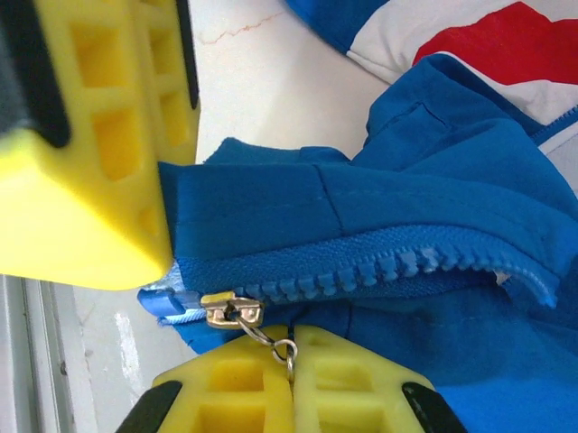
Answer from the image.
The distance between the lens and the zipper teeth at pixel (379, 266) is 0.072 metres.
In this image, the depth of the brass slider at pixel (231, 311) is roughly 0.070 metres.
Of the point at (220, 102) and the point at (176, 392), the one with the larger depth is the point at (220, 102).
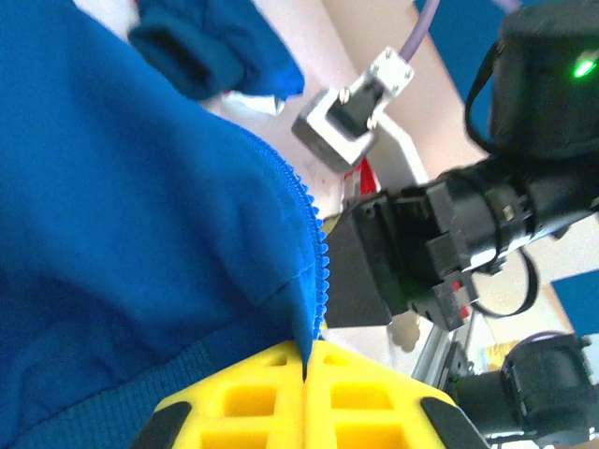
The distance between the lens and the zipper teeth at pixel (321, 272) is 0.103 metres.
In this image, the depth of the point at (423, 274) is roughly 0.173 metres.
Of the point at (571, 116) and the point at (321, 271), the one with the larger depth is the point at (571, 116).
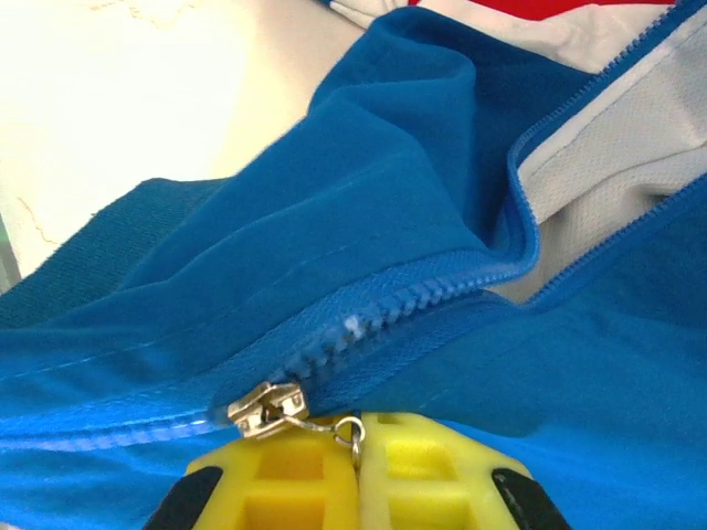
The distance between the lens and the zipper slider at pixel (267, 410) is 0.071 metres.
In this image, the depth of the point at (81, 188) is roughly 0.276 metres.
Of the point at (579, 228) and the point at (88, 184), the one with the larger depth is the point at (88, 184).
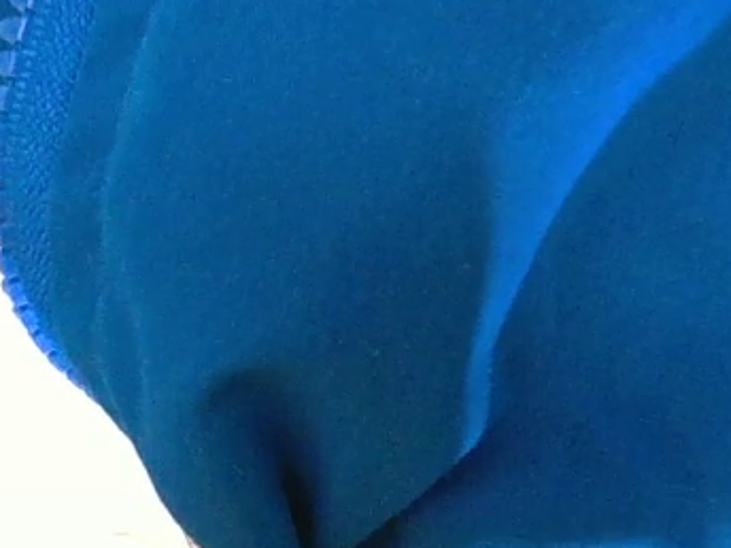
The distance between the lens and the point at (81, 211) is 0.121 metres.
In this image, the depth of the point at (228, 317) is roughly 0.101 metres.
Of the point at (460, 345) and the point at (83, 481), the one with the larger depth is the point at (83, 481).
